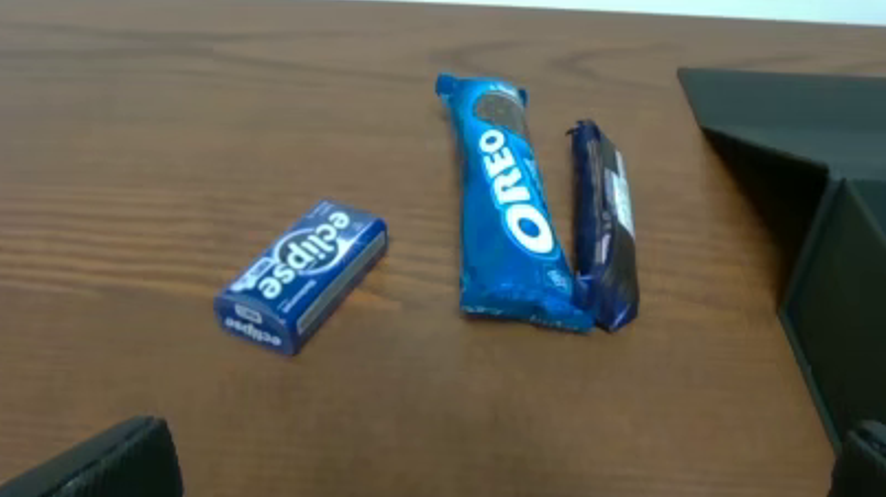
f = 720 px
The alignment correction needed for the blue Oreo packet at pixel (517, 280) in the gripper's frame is 0.007 meters to the right and 0.088 meters down.
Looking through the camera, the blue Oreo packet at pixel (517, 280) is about 0.300 meters away.
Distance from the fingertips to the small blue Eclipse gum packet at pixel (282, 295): 0.220 meters.
